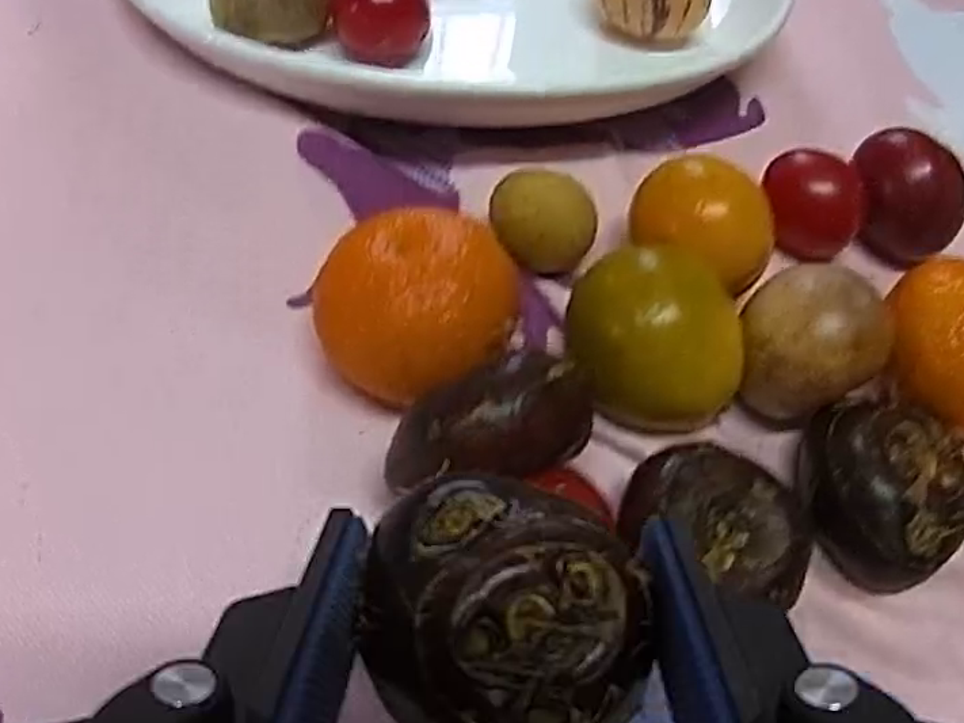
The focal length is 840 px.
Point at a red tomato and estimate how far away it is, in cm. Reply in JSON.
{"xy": [377, 8], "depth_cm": 23.9}
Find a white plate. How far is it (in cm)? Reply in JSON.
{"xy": [519, 52], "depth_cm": 27.2}
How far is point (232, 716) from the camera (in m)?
0.07
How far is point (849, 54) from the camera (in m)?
0.31
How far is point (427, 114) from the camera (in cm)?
22.4
